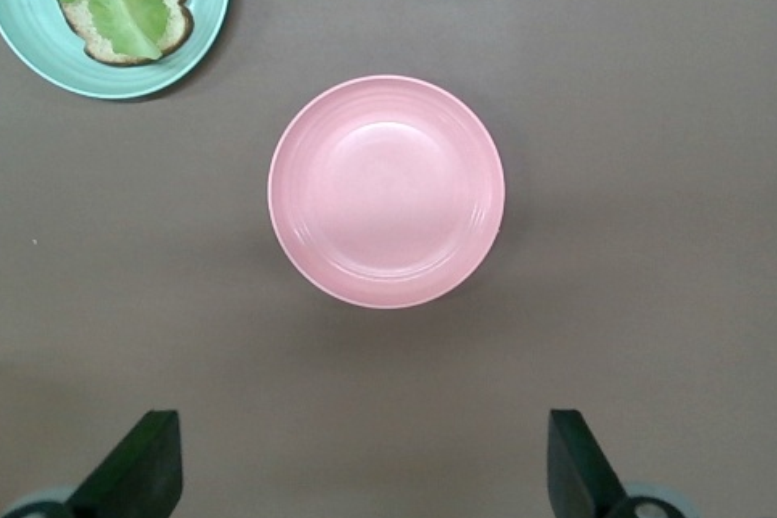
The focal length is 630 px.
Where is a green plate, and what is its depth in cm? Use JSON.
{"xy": [23, 8], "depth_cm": 51.4}
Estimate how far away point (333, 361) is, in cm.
56.7
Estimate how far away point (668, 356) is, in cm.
56.6
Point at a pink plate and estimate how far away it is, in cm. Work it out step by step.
Pixel: (388, 174)
Opposite edges: (303, 109), (468, 274)
Size in pixels = √((468 − 303)² + (274 − 109)²) = 233 px
Real size ≈ 19.7 cm
Depth = focal length × real size / size in pixels = 630 × 19.7 / 233 = 53.3 cm
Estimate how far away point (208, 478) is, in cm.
58.1
